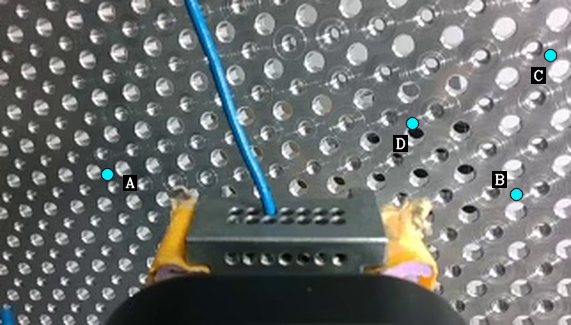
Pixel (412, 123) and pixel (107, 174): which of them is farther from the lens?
pixel (107, 174)
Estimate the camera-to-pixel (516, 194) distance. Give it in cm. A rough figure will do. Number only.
24
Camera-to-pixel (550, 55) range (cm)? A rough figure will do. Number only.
22
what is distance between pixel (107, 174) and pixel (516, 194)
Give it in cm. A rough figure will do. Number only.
22
